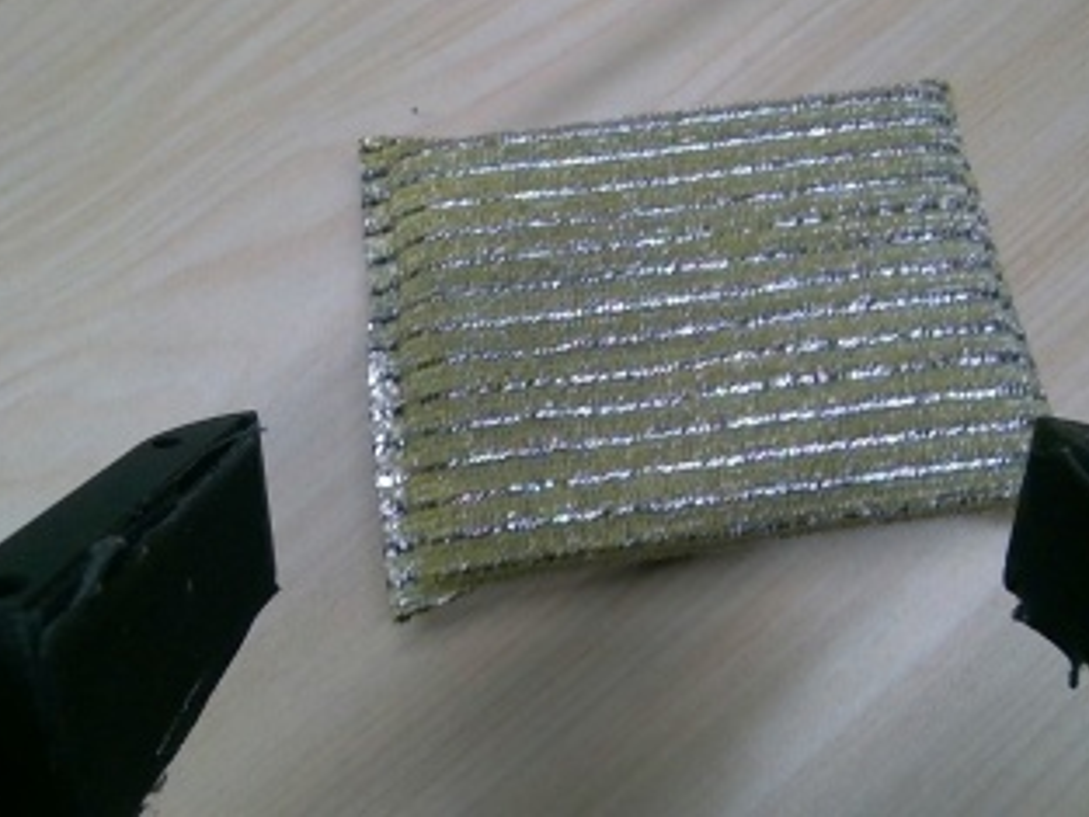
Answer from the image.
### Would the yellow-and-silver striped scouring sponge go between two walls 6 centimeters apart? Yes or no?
no

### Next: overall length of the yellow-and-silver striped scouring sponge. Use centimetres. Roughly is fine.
Roughly 13 centimeters.

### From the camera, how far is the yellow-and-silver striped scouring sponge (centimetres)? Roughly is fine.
The camera is 14 centimeters from the yellow-and-silver striped scouring sponge.

